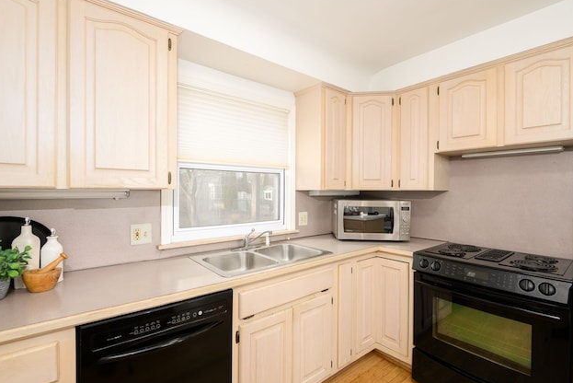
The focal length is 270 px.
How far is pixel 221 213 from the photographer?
214 cm

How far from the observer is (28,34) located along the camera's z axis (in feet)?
3.70

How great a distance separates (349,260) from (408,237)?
68 centimetres

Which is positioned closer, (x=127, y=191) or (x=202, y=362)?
(x=202, y=362)

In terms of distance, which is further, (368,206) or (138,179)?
(368,206)

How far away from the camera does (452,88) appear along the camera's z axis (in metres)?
2.12

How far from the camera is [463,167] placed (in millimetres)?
2347

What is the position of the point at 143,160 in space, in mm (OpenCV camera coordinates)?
(-747, -160, 1416)

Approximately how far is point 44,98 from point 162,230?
92 centimetres

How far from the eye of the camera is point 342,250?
206 centimetres

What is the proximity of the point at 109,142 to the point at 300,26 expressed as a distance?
1.49m

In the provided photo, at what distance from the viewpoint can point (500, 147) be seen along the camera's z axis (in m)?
1.94

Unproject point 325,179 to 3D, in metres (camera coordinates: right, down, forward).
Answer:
(0.33, -0.10, 2.31)

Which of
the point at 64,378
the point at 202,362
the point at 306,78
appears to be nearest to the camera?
the point at 64,378

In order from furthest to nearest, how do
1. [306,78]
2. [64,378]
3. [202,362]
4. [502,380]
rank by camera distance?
1. [306,78]
2. [502,380]
3. [202,362]
4. [64,378]

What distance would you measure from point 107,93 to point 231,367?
149 cm

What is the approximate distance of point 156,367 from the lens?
1.17 m

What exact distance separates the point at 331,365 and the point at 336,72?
2.36m

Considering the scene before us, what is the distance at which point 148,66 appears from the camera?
1421mm

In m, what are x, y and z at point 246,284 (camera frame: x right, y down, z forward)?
(-0.21, 0.49, 1.46)

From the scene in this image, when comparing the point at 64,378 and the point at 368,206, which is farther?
the point at 368,206

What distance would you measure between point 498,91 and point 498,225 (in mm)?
1004

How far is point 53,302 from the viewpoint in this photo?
3.58 ft
